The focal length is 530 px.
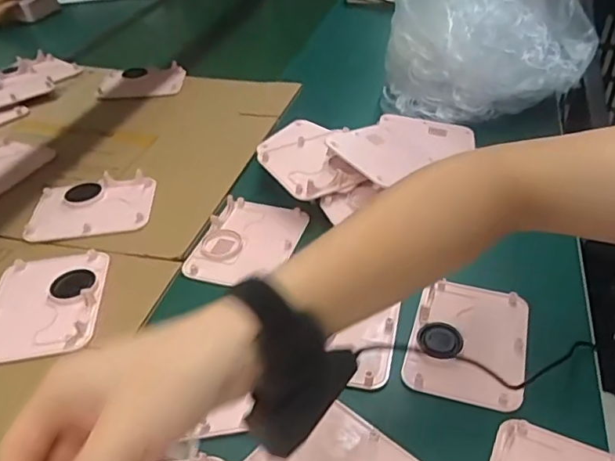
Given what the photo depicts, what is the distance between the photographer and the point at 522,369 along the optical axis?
0.413m

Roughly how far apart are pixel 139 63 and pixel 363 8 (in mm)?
552

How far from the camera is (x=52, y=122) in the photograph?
800 mm

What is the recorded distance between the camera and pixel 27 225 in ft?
1.944

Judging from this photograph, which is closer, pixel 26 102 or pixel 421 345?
pixel 421 345

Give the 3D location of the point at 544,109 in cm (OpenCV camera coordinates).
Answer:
(40.1, -20.3, 86.0)

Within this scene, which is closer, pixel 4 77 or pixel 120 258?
pixel 120 258

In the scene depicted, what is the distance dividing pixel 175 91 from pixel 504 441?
0.687 metres

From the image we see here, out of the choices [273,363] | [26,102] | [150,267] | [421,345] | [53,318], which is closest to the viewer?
[273,363]

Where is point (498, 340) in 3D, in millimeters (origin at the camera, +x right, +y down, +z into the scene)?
(166, 96, 438)

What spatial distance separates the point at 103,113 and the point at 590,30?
0.692 meters

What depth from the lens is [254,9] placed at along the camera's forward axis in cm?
167.4

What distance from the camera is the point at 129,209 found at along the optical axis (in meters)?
0.606

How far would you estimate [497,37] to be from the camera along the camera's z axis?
26.71 inches

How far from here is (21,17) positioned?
1.166m

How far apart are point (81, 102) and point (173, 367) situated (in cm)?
71.4

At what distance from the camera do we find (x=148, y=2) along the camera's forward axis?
1253 millimetres

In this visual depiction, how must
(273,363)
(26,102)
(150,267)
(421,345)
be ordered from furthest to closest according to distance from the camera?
1. (26,102)
2. (150,267)
3. (421,345)
4. (273,363)

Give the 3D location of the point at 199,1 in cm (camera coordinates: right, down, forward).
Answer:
(-28.1, -61.1, 147.3)

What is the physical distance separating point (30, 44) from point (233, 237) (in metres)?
0.899

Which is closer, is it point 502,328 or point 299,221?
point 502,328

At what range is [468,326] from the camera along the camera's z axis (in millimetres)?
452

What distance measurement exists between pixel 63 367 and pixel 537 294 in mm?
433
